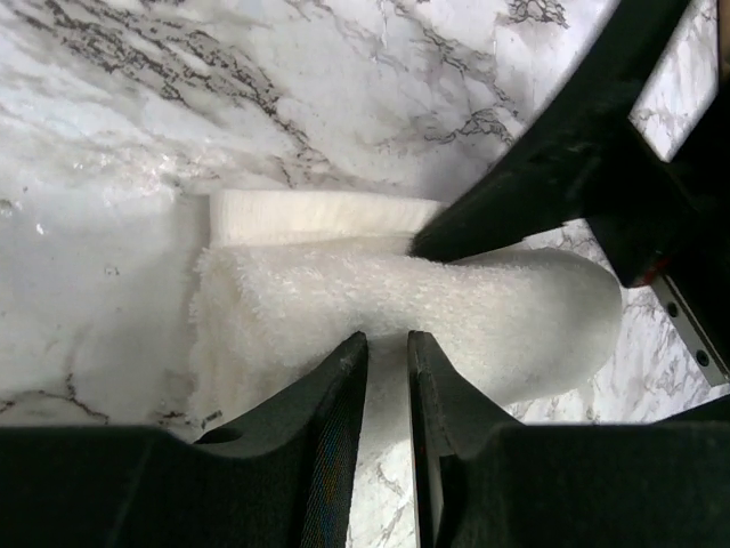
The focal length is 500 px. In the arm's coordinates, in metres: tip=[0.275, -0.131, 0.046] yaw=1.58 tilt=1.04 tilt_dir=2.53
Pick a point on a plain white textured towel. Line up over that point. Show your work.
Plain white textured towel: at (313, 279)
Going straight down, the gripper lands at: (385, 341)
Error right in the picture ≈ -0.021 m
Error up in the picture ≈ 0.019 m
Picture right, in the arm's axes = (cos(yaw), sin(yaw)) = (cos(1.58), sin(1.58)) = (-0.009, 1.000)
Picture up, in the arm's axes = (-sin(yaw), cos(yaw)) = (-1.000, -0.009)
Move = error right × picture right + error up × picture up = -0.021 × (-0.009, 1.000) + 0.019 × (-1.000, -0.009) = (-0.019, -0.021) m
Goal = tip + move = (0.275, -0.131) + (-0.019, -0.021) = (0.256, -0.152) m
Distance to move = √((-0.019)² + (-0.021)²) = 0.028 m
Already lined up (within 0.02 m)? 0.028 ≥ 0.02, so no
